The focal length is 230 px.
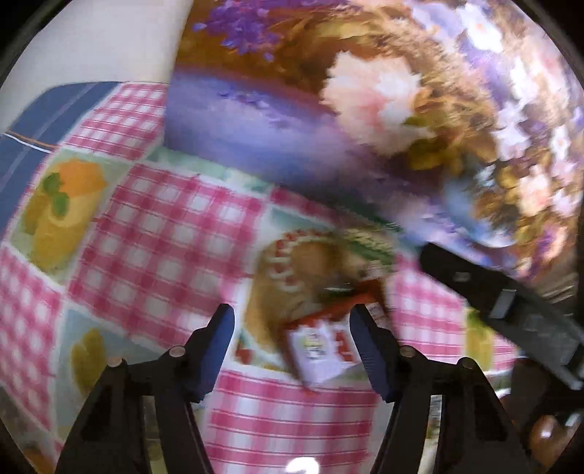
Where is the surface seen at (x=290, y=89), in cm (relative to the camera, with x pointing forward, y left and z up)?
(12.2, 0.0, 10.8)

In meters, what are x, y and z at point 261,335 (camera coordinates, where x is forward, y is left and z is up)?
(0.135, 0.019, -0.054)

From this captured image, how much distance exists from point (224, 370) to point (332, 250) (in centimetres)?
11.9

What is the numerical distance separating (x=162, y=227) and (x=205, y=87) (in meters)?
0.11

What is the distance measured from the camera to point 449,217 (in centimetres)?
17.6

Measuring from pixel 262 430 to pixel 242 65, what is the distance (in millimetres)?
243

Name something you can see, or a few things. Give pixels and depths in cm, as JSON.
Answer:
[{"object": "tabletop", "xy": [153, 248], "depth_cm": 13.2}, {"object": "red-and-white snack packet", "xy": [325, 346], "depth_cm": 11.1}]

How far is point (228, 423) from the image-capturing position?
4.15 inches

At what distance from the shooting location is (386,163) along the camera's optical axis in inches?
6.02

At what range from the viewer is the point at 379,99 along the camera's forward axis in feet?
0.39

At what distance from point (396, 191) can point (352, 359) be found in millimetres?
136

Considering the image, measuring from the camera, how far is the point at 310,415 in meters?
0.12

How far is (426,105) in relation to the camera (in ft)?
0.36

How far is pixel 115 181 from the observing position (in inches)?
5.39

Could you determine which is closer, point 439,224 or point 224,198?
point 224,198

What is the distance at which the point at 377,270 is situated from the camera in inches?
6.02

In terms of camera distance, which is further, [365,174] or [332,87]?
[365,174]

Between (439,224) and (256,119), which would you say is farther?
(439,224)
